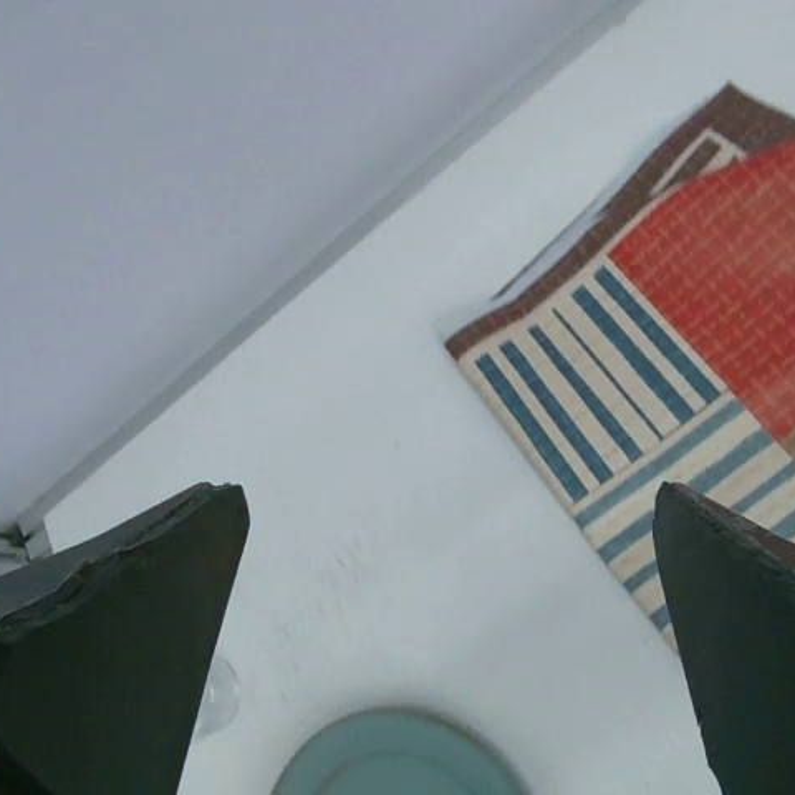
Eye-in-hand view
Cropping away the half of the image with the part of the placemat @ (794, 348), which half would be kept, left or right?
1) left
2) right
1
Of the left or right border of the picture, which does the placemat @ (794, 348) sit away from?
1) right
2) left
2
